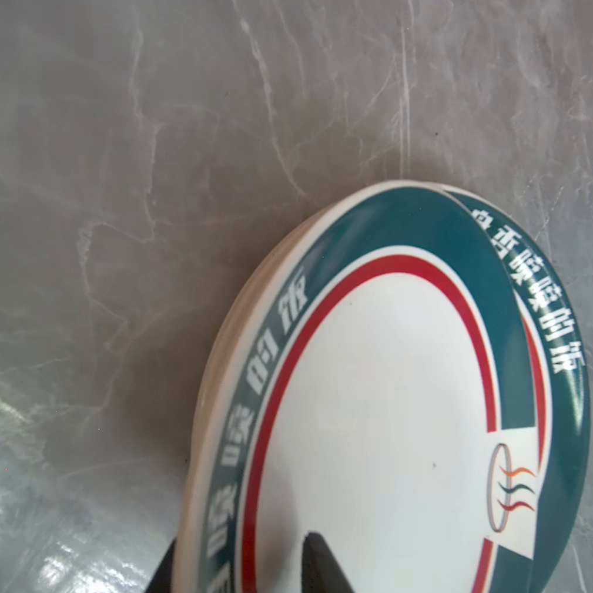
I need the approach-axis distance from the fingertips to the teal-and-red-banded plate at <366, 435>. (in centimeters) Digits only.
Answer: 4.6
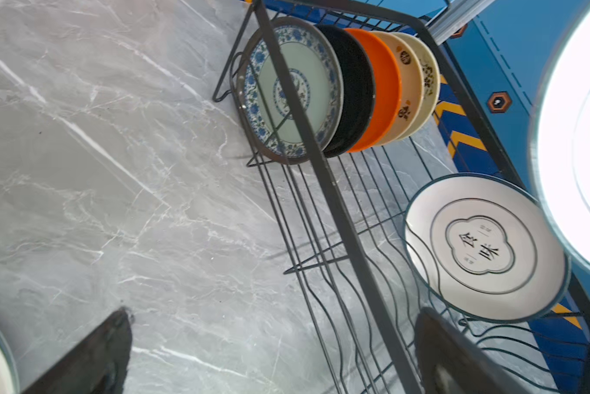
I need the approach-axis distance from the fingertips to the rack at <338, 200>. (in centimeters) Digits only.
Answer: 11.2
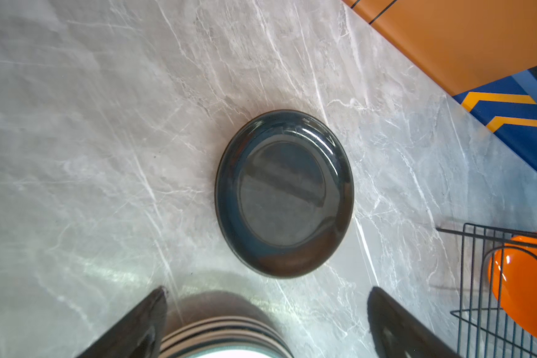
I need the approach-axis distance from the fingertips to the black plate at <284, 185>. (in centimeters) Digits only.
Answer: 12.9
